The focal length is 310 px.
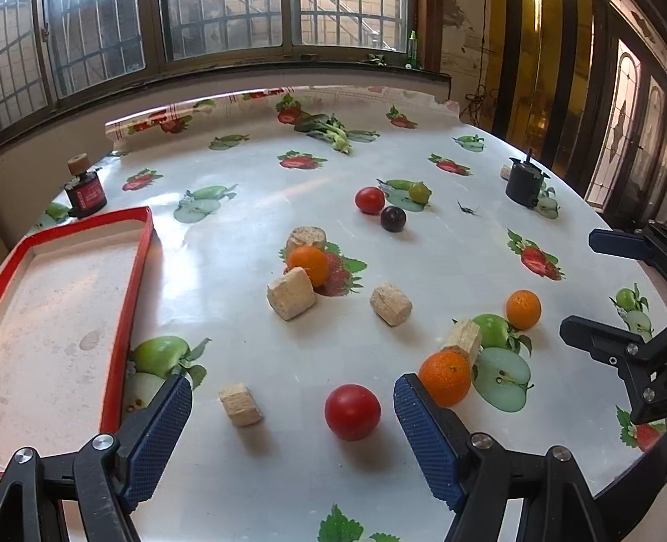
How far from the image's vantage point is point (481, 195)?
43.1cm

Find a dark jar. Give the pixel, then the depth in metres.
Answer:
(85, 195), 0.331 metres

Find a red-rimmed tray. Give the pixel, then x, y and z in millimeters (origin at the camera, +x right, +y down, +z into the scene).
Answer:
(65, 325), at (-241, 45, 199)

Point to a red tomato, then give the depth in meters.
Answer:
[353,411], 0.154 meters

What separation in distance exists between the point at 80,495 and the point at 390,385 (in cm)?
18.6

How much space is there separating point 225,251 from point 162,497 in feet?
0.74

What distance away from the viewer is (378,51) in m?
1.22

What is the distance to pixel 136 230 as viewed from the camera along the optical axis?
1.018ft

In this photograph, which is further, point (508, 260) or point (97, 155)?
point (97, 155)

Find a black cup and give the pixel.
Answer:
(525, 187)

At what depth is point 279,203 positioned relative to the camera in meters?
0.36

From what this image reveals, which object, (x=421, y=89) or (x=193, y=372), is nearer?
(x=193, y=372)

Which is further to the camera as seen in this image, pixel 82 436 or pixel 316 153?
pixel 316 153

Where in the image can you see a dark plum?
(393, 218)

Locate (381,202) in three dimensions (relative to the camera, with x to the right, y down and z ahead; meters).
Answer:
(0.055, -0.077, 0.342)

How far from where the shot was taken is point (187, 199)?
0.37 metres

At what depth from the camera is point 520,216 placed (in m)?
0.40

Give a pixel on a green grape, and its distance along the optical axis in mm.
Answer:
[419, 192], 376 mm

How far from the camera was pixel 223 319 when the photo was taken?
0.23 metres

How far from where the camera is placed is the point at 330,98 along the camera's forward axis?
2.115 ft

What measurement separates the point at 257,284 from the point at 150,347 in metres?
0.10

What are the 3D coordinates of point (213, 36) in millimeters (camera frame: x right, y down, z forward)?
(-528, -1176, 1115)

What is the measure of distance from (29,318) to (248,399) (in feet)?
0.86
